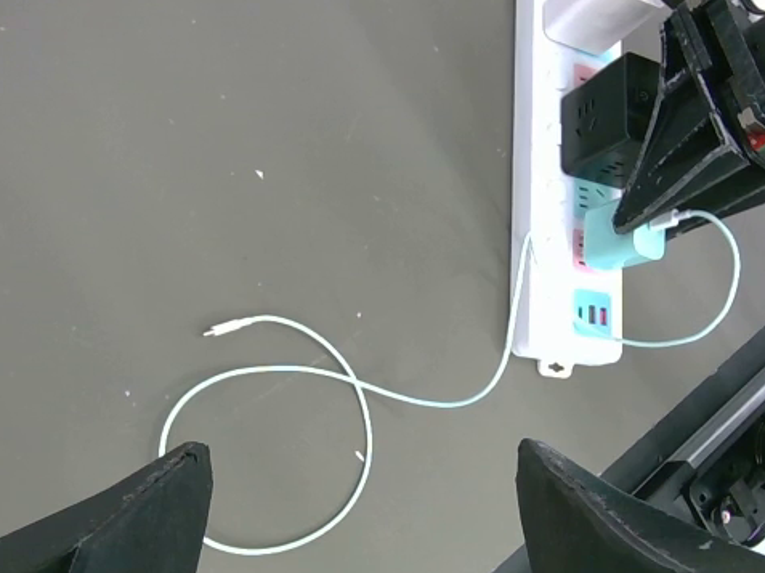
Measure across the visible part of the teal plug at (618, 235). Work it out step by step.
Real span ≈ 5.2 cm
Edges: (584, 235), (664, 235)
Apparent span = 664 - 584 = 80 px
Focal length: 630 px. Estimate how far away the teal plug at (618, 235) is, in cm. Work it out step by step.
Depth = focal length × real span / apparent span = 630 × 5.2 / 80 = 41.0 cm
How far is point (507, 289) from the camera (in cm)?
44.6
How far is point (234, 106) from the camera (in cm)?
38.6
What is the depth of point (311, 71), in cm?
40.8
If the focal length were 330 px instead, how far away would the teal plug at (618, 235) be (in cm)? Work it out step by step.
Depth = focal length × real span / apparent span = 330 × 5.2 / 80 = 21.4 cm
